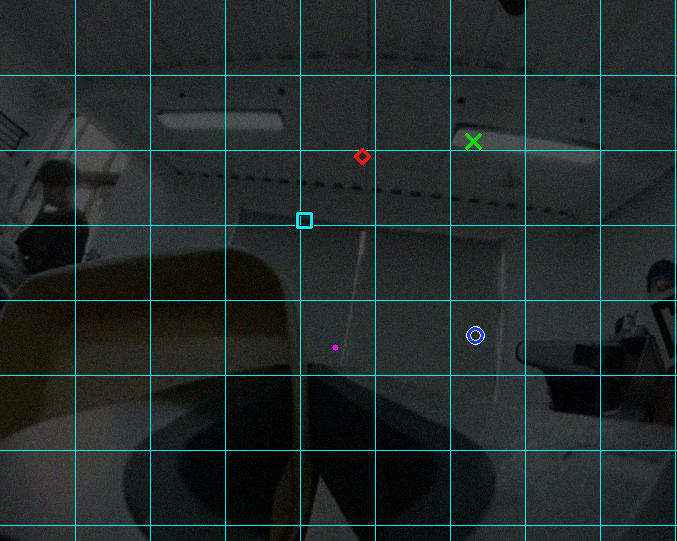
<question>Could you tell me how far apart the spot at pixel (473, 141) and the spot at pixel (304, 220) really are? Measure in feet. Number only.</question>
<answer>8.2</answer>
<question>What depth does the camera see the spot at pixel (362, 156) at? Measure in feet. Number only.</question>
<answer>9.5</answer>
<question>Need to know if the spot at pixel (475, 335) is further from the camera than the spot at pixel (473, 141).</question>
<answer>yes</answer>
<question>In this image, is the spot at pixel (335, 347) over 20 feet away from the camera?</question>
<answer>no</answer>
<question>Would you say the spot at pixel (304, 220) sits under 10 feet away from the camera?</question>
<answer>no</answer>
